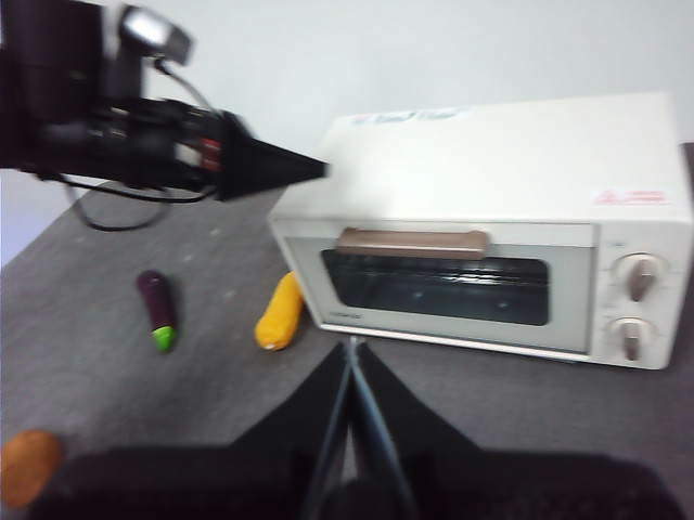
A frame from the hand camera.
> Not the pixel distance, the real one: how far is the oven at (488, 233) from pixel (453, 160) in cm?
9.9 centimetres.
> Do you think the oven at (488, 233) or the eggplant at (158, 306) is closer to the camera?
The oven.
> Camera-to-potato at (29, 467) range in cm?
50.6 centimetres.
